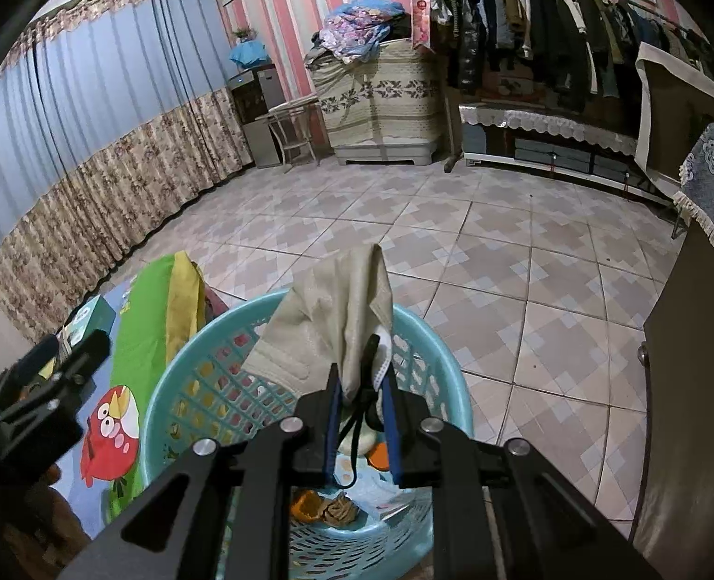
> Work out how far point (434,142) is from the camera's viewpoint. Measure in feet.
5.5 feet
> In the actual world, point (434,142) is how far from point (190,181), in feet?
7.1 feet
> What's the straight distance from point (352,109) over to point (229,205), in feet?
3.8 feet
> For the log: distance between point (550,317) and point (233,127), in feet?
9.8 feet
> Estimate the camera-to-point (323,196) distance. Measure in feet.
5.4 feet
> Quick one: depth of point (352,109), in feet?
5.3 feet
